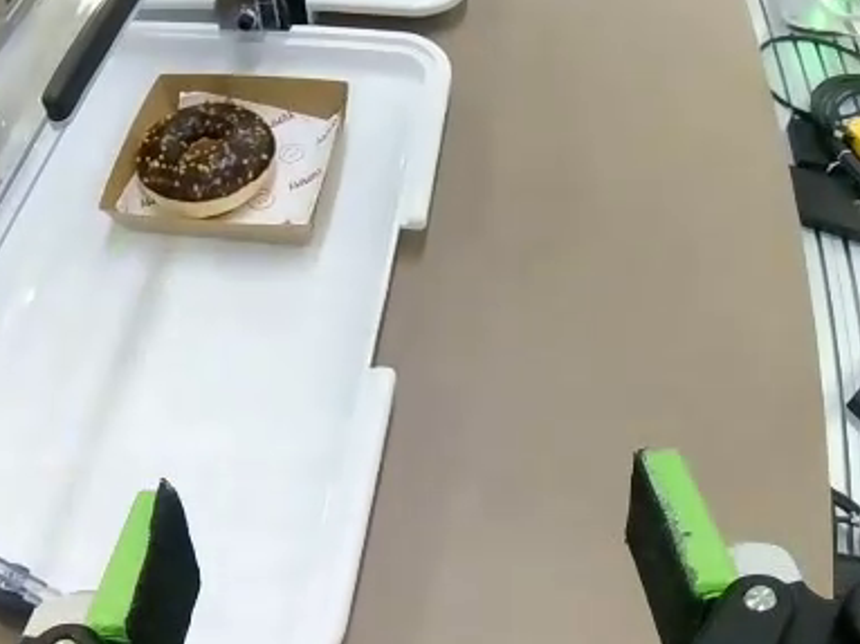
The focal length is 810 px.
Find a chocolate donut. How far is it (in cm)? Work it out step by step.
Pixel: (207, 149)
Edge pixels: (138, 151), (275, 151)
Apparent span = 275 - 138 = 137 px
Actual span ≈ 9.6 cm
Distance = focal length * actual span / apparent span = 810 * 9.6 / 137 = 56.8 cm
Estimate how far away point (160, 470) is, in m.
0.415
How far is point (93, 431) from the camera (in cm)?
43.0
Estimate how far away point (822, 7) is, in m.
0.905
